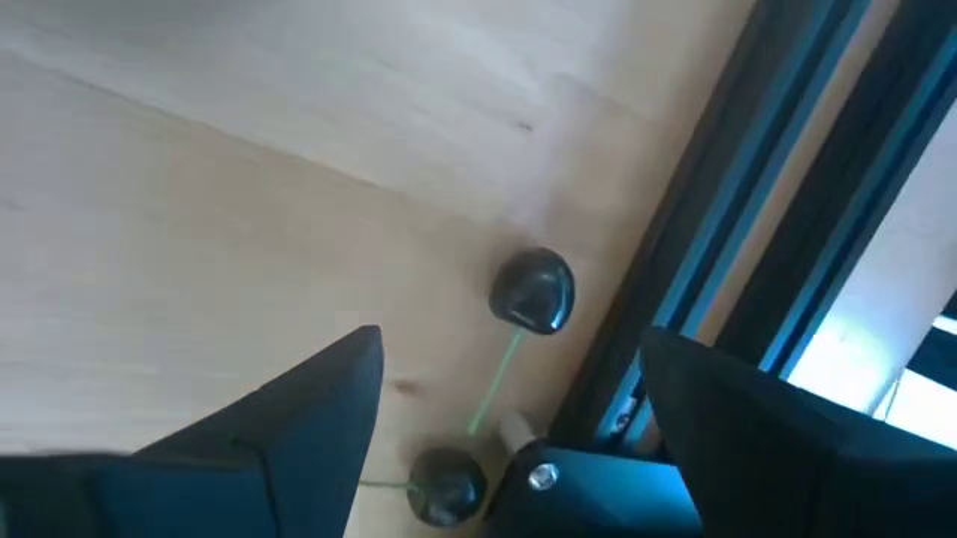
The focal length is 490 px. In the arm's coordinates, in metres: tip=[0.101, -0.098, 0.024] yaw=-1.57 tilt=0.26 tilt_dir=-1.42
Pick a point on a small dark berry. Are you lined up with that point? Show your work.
Small dark berry: at (534, 289)
Where the gripper would land: (477, 287)
Gap right in the picture: about 0.012 m
Gap up in the picture: about 0.004 m
Picture right, in the arm's axes = (cos(yaw), sin(yaw)) = (cos(-1.57), sin(-1.57)) = (0.001, -1.000)
Picture up, in the arm's axes = (-sin(yaw), cos(yaw)) = (1.000, 0.001)
Move = gap right * picture right + gap up * picture up = 0.012 * (0.001, -1.000) + 0.004 * (1.000, 0.001) = (0.004, -0.012) m
Goal = tip + move = (0.101, -0.098) + (0.004, -0.012) = (0.105, -0.110) m
Length of the move = sqrt(0.004^2 + (-0.012)^2) = 0.013 m
Lined up (within 0.02 m)? 0.013 < 0.02, so yes
